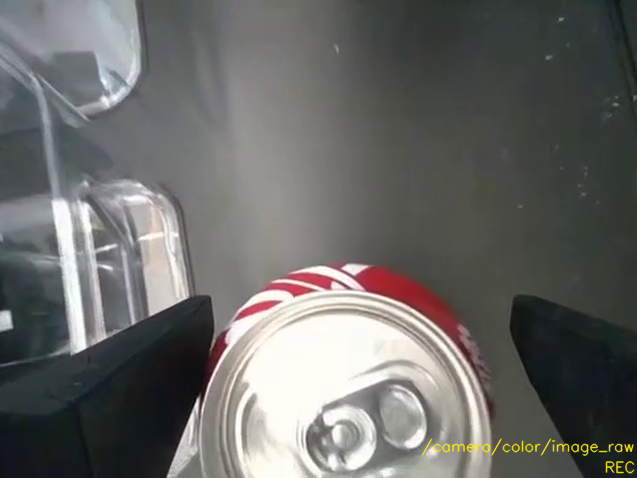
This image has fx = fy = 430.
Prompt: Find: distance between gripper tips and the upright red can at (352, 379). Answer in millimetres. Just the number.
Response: 31

